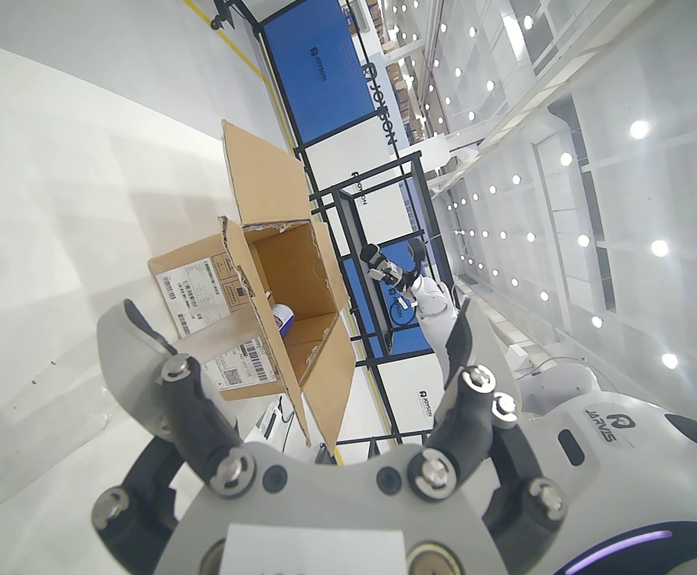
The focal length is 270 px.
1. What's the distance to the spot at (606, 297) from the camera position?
about 159.7 in
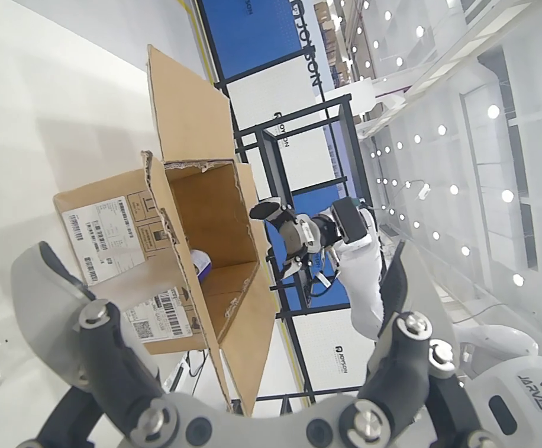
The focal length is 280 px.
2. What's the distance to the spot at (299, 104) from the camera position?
about 123.7 in
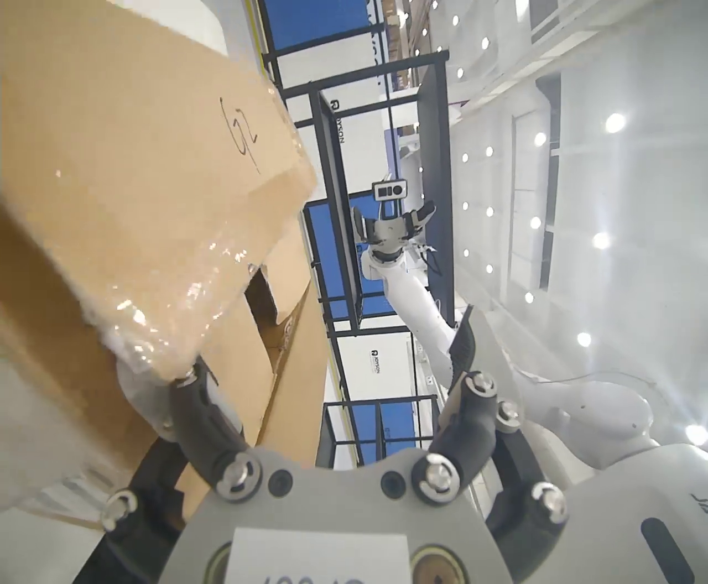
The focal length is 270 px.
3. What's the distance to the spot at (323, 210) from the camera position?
about 115.4 in
